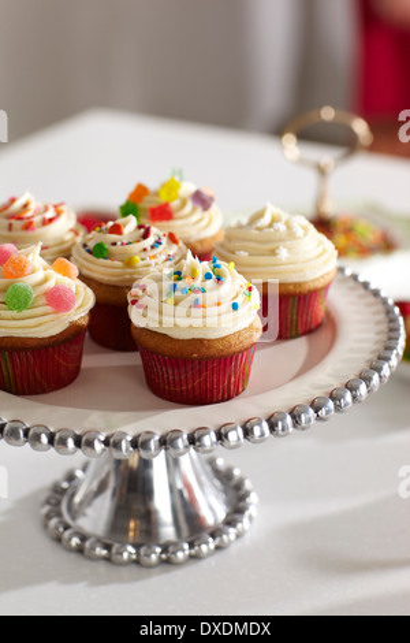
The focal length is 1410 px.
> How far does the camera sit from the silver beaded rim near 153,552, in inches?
29.8 inches.
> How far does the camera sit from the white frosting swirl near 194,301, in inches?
28.6 inches.
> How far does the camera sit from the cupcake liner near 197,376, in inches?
28.8 inches.
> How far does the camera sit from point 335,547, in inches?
30.2 inches.
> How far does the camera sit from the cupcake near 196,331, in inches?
28.6 inches.
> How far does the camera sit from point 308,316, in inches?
31.4 inches.
